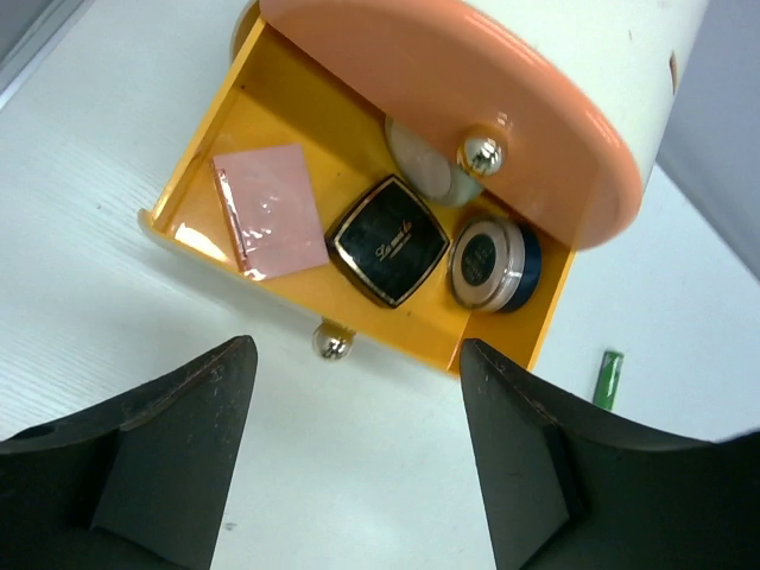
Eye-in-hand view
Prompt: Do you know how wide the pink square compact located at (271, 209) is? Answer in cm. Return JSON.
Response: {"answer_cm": 5.2}

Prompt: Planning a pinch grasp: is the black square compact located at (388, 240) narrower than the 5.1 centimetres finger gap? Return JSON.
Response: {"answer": false}

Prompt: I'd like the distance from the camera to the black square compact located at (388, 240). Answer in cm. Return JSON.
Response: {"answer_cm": 29.0}

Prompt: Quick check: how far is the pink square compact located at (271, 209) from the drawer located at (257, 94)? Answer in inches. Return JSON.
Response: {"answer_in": 2.7}

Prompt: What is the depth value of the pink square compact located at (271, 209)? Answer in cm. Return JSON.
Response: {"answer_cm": 27.0}

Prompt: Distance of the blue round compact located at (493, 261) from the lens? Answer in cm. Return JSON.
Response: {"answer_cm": 28.5}

